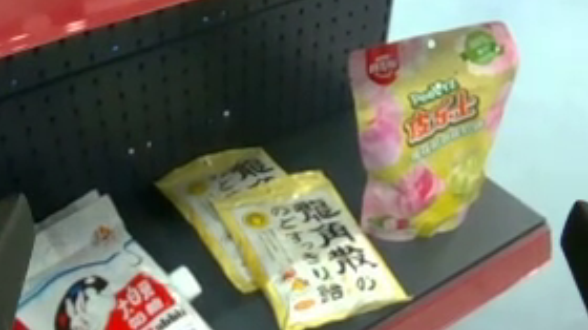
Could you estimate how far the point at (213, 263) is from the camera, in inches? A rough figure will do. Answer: 27 in
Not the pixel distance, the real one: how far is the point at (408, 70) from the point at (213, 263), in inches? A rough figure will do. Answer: 10 in
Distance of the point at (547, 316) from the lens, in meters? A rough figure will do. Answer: 1.23 m
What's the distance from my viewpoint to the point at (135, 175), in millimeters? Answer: 745 mm
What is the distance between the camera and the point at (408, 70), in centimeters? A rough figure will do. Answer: 65 cm
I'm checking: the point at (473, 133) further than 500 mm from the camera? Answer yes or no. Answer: Yes
